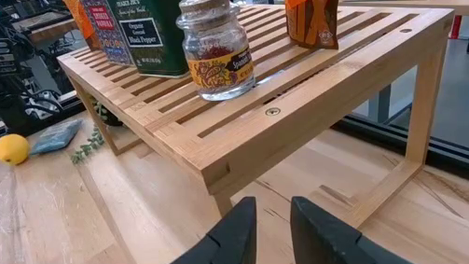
Determine if the orange taco packet located at [310, 8] is positioned left of the end effector. Write 1 for yes and 0 for no.
0
Using the camera on the wrist, should the hand be nudged up or down to point right at the orange taco packet located at [310, 8]?
up
Along the line the hand is pointing, how far ahead of the fingertips does the orange taco packet located at [310, 8] lie (cm)?
14.7 centimeters
